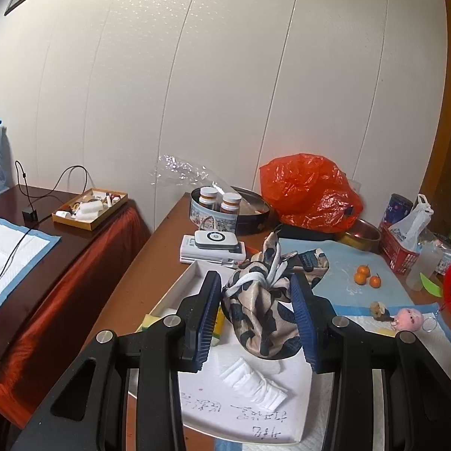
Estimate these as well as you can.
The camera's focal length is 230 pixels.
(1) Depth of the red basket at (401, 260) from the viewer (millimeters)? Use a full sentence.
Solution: The red basket at (401, 260) is at a depth of 618 mm.
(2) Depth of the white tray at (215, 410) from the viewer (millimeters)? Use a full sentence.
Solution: The white tray at (215, 410) is at a depth of 226 mm.
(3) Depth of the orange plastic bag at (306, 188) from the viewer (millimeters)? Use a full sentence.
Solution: The orange plastic bag at (306, 188) is at a depth of 643 mm.
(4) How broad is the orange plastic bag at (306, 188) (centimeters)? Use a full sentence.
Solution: Width-wise, the orange plastic bag at (306, 188) comes in at 24.0 cm.
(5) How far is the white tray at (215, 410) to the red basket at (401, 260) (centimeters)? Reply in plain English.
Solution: Straight-line distance, the white tray at (215, 410) to the red basket at (401, 260): 66.4 cm.
